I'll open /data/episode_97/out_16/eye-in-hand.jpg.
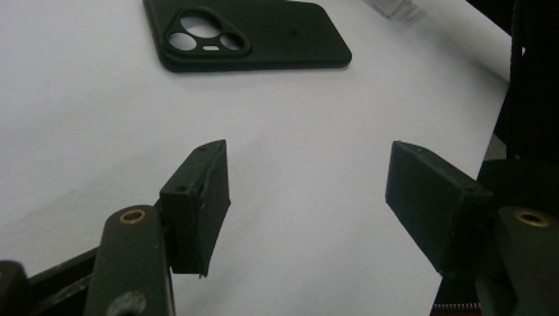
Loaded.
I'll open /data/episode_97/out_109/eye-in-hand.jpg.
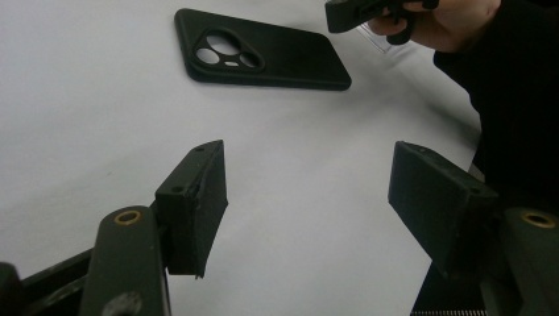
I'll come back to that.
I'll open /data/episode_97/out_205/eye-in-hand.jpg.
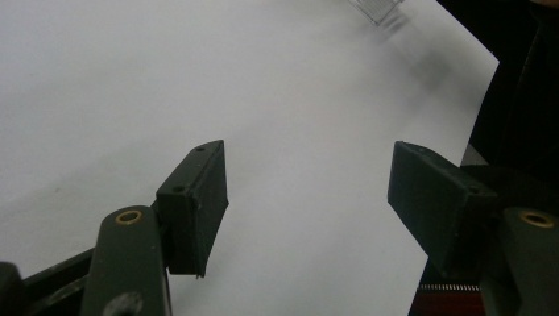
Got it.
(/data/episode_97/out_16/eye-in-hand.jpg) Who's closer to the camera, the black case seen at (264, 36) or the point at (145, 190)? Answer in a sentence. Depth-wise, of the black case seen at (264, 36) and the point at (145, 190), the nearer is the point at (145, 190).
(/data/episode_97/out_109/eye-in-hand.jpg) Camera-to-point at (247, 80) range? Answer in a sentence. The point at (247, 80) appears at a camera distance of 23.2 cm.
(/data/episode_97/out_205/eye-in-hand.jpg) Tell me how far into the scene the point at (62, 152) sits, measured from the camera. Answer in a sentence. The distance between the camera and the point at (62, 152) comes out to 13.8 cm.
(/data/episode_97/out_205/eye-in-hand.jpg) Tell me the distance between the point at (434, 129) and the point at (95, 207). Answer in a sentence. The point at (434, 129) and the point at (95, 207) sit about 30.3 cm from each other.
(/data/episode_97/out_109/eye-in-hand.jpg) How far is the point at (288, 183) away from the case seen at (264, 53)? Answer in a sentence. The direct distance between the point at (288, 183) and the case seen at (264, 53) works out to 12.2 cm.
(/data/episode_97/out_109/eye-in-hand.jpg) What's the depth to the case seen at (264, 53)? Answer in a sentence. The case seen at (264, 53) appears at a camera distance of 25.3 cm.
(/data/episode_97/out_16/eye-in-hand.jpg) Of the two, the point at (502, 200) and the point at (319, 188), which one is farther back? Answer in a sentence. Given the point at (502, 200) and the point at (319, 188), the farther one from the lens is the point at (502, 200).
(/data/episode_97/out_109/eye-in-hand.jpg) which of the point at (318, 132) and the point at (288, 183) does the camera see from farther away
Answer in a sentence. Of the point at (318, 132) and the point at (288, 183), the more distant from the viewpoint is the point at (318, 132).
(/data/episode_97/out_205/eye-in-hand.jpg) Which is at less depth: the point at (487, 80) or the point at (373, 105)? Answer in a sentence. Between the point at (487, 80) and the point at (373, 105), the one closer to the camera is the point at (373, 105).
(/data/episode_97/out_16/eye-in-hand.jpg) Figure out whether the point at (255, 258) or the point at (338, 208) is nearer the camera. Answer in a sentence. The point at (338, 208) and the point at (255, 258) differ in depth, and the closer of them is the point at (255, 258).
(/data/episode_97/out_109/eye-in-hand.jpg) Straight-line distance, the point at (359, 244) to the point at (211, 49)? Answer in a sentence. Between the point at (359, 244) and the point at (211, 49), the distance is 18.5 cm.
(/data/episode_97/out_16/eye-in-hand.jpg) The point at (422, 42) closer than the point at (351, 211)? no
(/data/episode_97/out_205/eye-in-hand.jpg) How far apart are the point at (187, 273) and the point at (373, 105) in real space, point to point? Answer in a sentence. The distance separating the point at (187, 273) and the point at (373, 105) is roughly 23.8 cm.
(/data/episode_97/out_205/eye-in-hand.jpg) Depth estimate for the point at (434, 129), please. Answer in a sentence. The distance between the lens and the point at (434, 129) is 29.8 cm.
